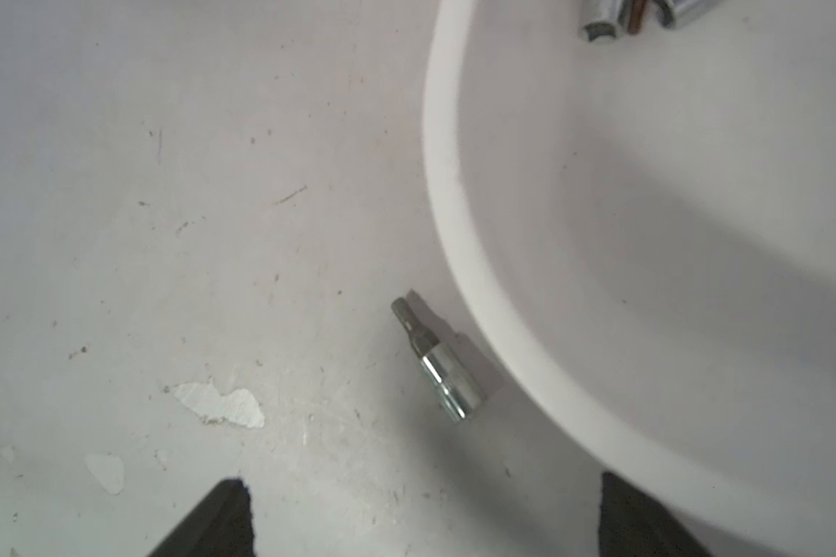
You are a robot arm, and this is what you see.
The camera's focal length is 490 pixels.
How far should the hand move laterally to line up with the plain white plastic storage box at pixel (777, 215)? Roughly is fine. Answer: 3 inches to the right
Does the robot need to move its hand up or down, as its camera sees things, to point at the plain white plastic storage box? Answer: up
gripper pushed 0.6 inches where it points... still short of the plain white plastic storage box? Yes or no? Answer: yes
